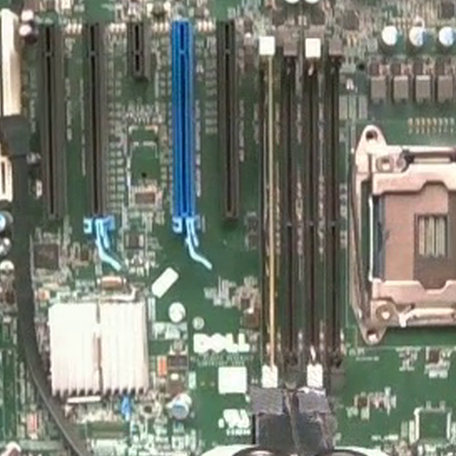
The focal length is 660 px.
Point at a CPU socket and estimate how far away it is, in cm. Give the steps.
Location: (431, 206)
Opposite edges: (430, 147), (432, 327)
Size in the image = √((432 − 430)² + (327 − 147)²) = 180 px
Actual size ≈ 8.5 cm
Distance = focal length × actual size / size in the image = 660 × 8.5 / 180 = 31.2 cm
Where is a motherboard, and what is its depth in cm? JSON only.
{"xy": [321, 189], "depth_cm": 31.2}
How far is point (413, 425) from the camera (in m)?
0.319
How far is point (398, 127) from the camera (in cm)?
31.2
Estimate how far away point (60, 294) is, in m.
0.315
